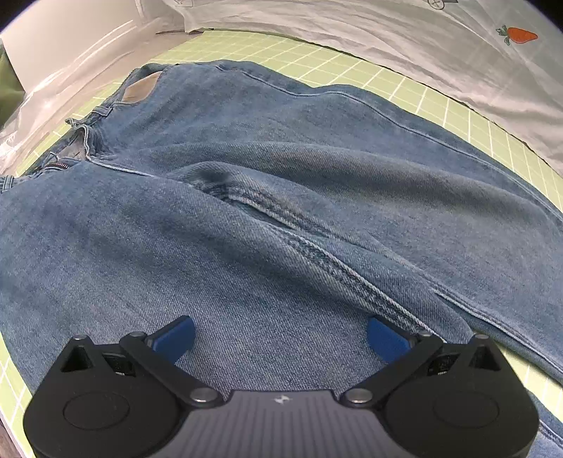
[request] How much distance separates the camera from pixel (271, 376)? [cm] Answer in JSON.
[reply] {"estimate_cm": 13}
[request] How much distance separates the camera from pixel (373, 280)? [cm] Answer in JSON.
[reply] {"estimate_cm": 13}
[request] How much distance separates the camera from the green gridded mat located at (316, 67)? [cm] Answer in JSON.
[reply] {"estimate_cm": 36}
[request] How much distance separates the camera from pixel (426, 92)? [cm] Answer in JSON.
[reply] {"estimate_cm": 34}
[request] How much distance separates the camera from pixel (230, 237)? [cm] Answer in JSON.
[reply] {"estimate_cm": 14}
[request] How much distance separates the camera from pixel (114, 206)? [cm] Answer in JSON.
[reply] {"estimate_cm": 15}
